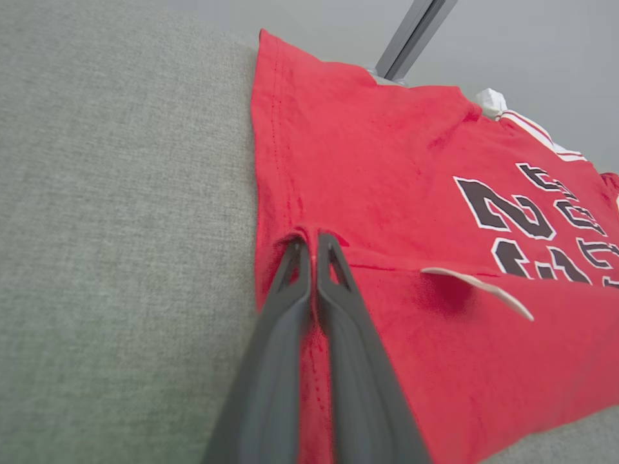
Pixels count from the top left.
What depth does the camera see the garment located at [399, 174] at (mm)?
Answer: 194
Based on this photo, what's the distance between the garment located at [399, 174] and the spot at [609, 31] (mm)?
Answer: 656
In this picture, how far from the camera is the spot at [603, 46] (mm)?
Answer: 530
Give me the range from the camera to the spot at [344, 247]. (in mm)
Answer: 144
